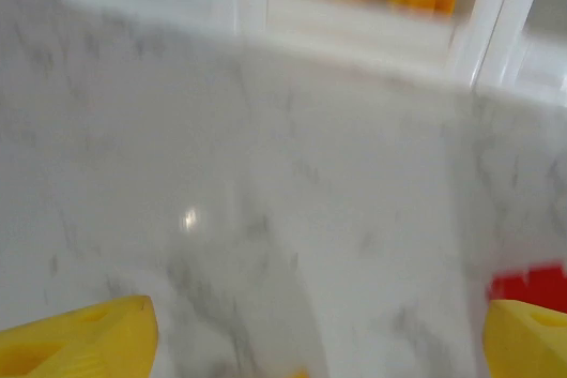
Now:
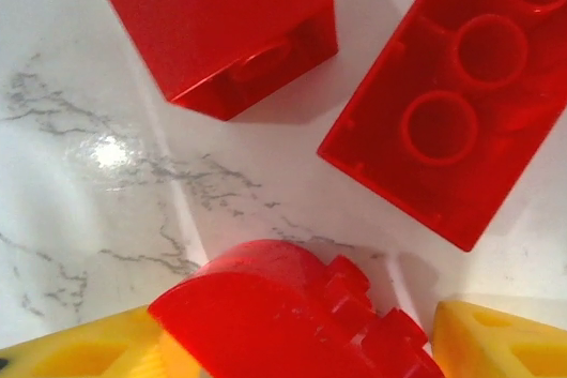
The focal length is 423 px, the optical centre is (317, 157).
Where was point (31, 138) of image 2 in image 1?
[402, 347]
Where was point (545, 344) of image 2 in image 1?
moved
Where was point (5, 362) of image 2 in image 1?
on the gripper
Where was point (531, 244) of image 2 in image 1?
out of view
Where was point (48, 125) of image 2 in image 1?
[413, 344]
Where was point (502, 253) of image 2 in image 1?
out of view
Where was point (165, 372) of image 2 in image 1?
on the gripper
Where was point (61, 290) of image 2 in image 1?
out of view
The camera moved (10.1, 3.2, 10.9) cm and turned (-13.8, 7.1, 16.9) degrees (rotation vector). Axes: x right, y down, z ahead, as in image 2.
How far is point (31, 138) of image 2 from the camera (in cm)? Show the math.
Match in image 1: (402, 347)
Lens distortion: small
Corrected for the turn = (402, 347) rotated by (13.8, -7.1, -16.9) degrees = (378, 211)
Disparity in x = 378 - 31 = 347 px
Pixels from centre = 378 - 317 = 61 px
Depth = (focal length × move right - pixels from centre × move ahead) / disparity = (423 × 10.1 - 61 × 10.9) / 347 = (4272.3 - 664.9) / 347 = 3607.4 / 347 = 10.4 cm
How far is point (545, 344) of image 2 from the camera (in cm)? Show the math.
Match in image 1: it moved, so can't triangulate
Depth ≈ 7.0 cm
